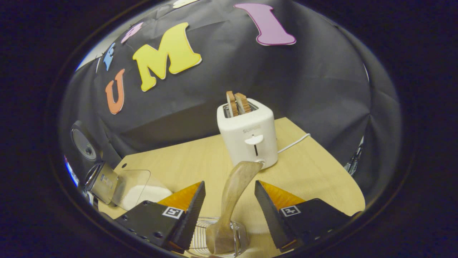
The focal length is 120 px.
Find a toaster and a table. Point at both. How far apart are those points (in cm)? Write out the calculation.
Toaster: pixel (248, 134), depth ~ 23.9 cm
Table: pixel (315, 178), depth ~ 20.6 cm
Gap across the image ~ 20.3 cm
Depth gap = 23.9 - 20.6 = 3.3 cm
Total distance = sqrt(gap across the image**2 + depth gap**2) = sqrt(20.3**2 + 3.3**2) = 20.6 cm
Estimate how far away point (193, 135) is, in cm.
55.2
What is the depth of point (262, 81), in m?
0.364
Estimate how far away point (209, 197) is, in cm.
26.1
